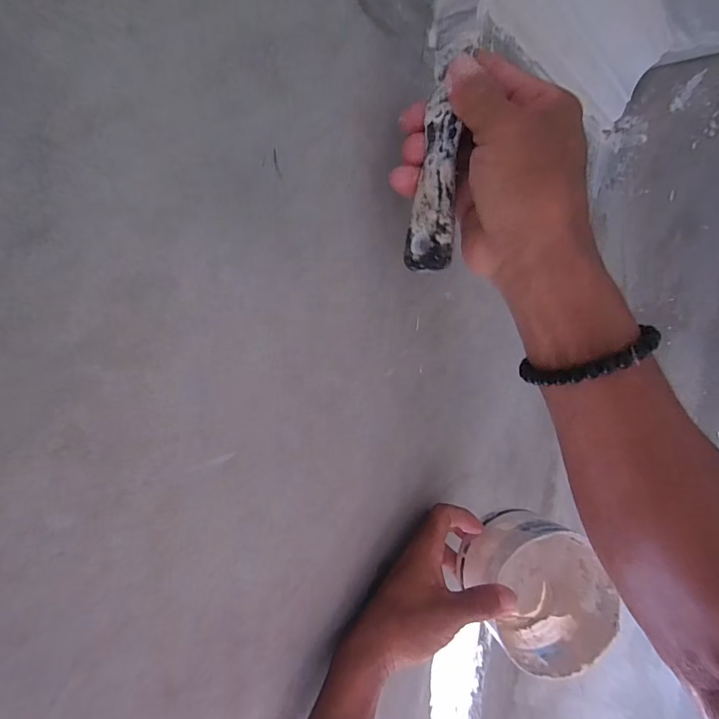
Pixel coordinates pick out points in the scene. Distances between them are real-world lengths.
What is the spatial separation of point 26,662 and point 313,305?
0.669ft

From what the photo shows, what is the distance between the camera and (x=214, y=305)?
0.201 meters

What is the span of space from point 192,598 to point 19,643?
0.243 ft

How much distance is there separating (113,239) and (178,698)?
23.8 centimetres

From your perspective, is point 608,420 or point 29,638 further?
point 608,420

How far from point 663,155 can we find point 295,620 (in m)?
0.657

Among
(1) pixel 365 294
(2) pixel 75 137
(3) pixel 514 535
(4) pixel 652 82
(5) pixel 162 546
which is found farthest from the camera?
(4) pixel 652 82

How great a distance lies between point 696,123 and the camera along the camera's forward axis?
0.515 metres

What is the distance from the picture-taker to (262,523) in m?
0.247

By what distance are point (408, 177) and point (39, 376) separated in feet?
0.665

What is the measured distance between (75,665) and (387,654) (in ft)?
0.656

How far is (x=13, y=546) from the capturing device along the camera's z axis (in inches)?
6.18

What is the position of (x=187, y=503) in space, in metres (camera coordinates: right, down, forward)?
(-0.085, 0.072, 0.207)

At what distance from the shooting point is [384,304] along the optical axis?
0.295 metres

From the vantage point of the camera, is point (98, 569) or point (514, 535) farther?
point (514, 535)

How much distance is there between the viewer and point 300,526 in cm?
27.3

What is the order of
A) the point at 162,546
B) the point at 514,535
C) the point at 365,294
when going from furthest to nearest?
the point at 514,535 → the point at 365,294 → the point at 162,546

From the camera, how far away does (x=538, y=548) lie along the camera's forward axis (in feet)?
1.328

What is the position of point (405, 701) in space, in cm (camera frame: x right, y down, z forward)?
(5.0, 37.4, 45.3)

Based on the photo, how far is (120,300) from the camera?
0.170m

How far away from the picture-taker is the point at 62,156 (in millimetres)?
149

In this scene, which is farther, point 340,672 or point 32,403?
point 340,672

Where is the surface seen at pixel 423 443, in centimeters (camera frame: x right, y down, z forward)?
(5.6, 7.5, 37.3)
